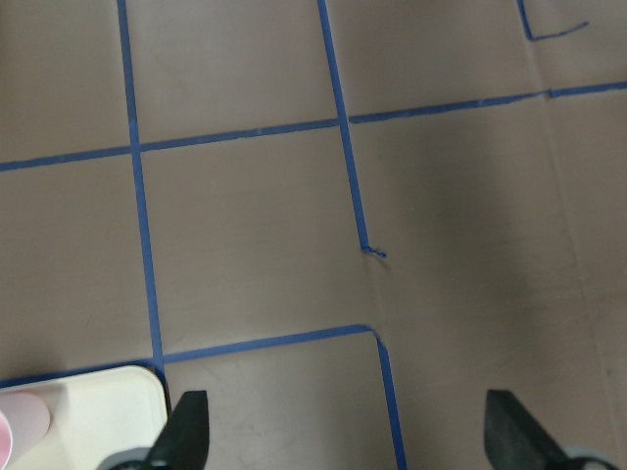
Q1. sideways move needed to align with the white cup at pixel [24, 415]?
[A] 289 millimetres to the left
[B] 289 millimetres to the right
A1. [A] 289 millimetres to the left

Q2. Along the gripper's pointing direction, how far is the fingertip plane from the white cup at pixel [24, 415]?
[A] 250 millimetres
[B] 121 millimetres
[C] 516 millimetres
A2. [A] 250 millimetres

